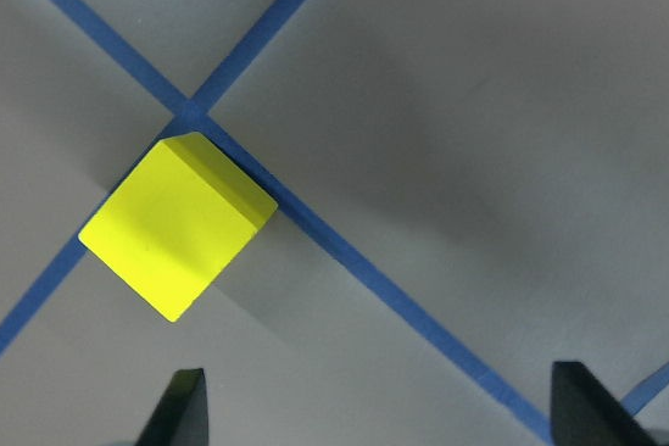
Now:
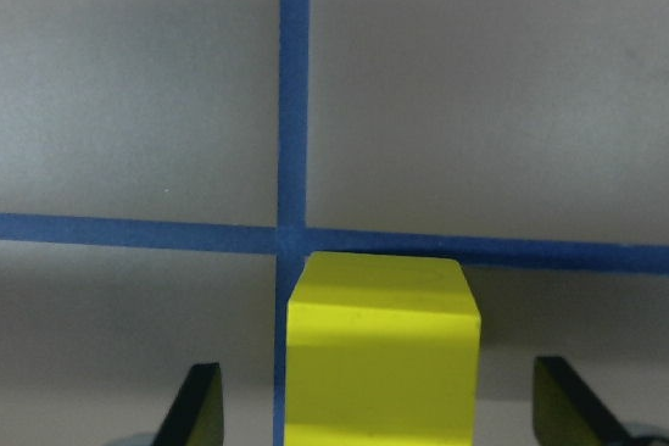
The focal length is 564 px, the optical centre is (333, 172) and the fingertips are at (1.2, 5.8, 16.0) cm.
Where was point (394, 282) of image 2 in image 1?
[229, 181]
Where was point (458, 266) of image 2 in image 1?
[276, 206]
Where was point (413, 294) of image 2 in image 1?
[234, 193]
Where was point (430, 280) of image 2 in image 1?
[250, 197]
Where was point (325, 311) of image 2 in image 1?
[178, 160]
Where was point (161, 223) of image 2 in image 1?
[119, 38]
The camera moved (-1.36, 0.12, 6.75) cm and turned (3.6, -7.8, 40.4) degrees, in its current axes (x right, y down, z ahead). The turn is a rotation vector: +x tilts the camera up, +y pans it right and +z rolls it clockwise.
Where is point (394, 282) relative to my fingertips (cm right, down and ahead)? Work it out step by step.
Match in image 1: (229, 181)
Lens distortion: small
With the camera's turn undone = (229, 181) rotated by (-3.6, 7.8, -40.4) degrees = (343, 252)
Shift in x = 343 − 394 = -51 px
Pixels from centre = 343 − 333 = 10 px
Depth = (focal length × move right − pixels from centre × move ahead) / shift = (564 × (-1.36) − 10 × 6.75) / (-51) = (-767.04 − 67.5) / (-51) = -834.54 / (-51) = 16.4 cm
Right of the camera = (x − centre x) × depth / focal length = (394 − 333) × 16.4 / 564 = 1.8 cm
Down from the camera = (y − centre y) × depth / focal length = (282 − 172) × 16.4 / 564 = 3.2 cm
From the fingertips = (right, down, depth) − fingertips = (1.8, 3.2, 16.4) − (1.2, 5.8, 16.0) = (0.6, -2.6, 0.4) cm
Between the fingers? no
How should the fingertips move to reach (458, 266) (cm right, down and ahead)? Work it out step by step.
Match in image 1: (276, 206)
Lens distortion: small
With the camera's turn undone = (276, 206) rotated by (-3.6, 7.8, -40.4) degrees = (395, 242)
Shift in x = 395 − 458 = -63 px
Pixels from centre = 395 − 333 = 62 px
Depth = (focal length × move right − pixels from centre × move ahead) / shift = (564 × (-1.36) − 62 × 6.75) / (-63) = (-767.04 − 418.5) / (-63) = -1185.54 / (-63) = 18.8 cm
Right of the camera = (x − centre x) × depth / focal length = (458 − 333) × 18.8 / 564 = 4.2 cm
Down from the camera = (y − centre y) × depth / focal length = (266 − 172) × 18.8 / 564 = 3.1 cm
From the fingertips = (right, down, depth) − fingertips = (4.2, 3.1, 18.8) − (1.2, 5.8, 16.0) = (3.0, -2.7, 2.8) cm
Between the fingers? no
